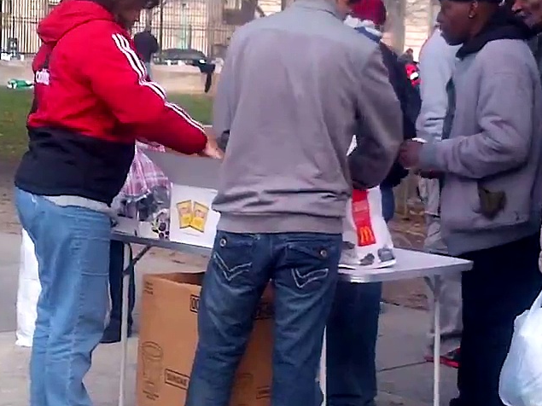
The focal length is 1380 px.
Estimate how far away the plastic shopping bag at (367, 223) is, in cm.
486.3
